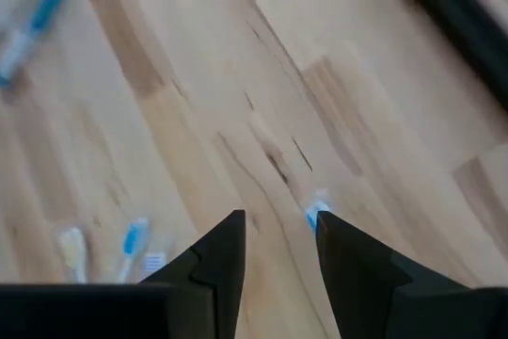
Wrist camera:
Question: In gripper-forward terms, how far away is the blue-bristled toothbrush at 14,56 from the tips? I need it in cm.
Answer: Approximately 23.6 centimetres.

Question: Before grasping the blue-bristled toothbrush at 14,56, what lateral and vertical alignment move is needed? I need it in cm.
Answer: 25.6 centimetres left, 5.6 centimetres up.

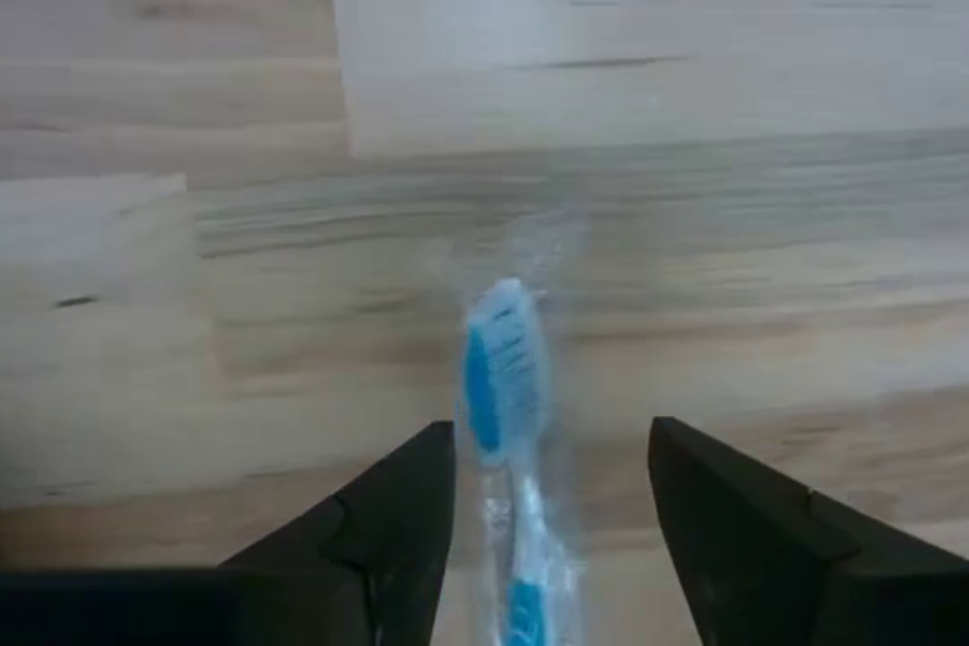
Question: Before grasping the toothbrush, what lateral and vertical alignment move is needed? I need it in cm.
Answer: 1.0 centimetres left, 1.3 centimetres up.

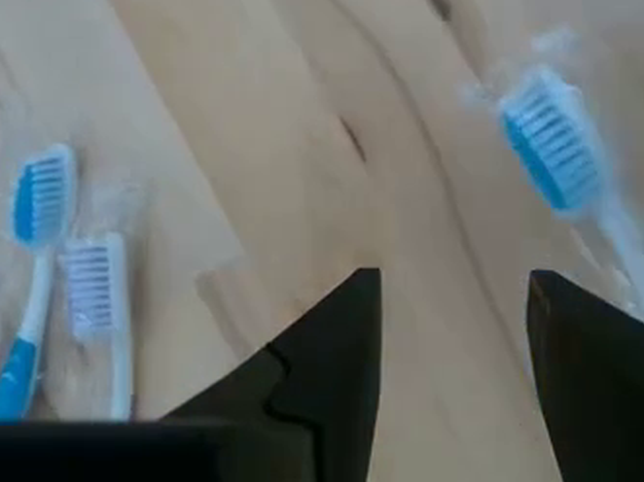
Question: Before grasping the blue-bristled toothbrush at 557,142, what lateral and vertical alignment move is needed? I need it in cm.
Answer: 2.3 centimetres right, 1.9 centimetres up.

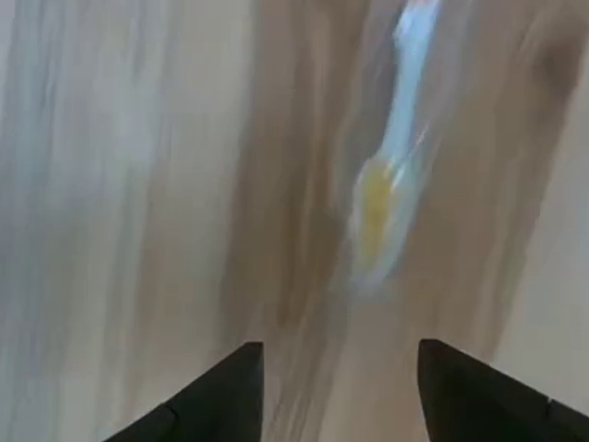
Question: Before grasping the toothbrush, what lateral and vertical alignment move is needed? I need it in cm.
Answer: 1.1 centimetres right, 3.2 centimetres up.

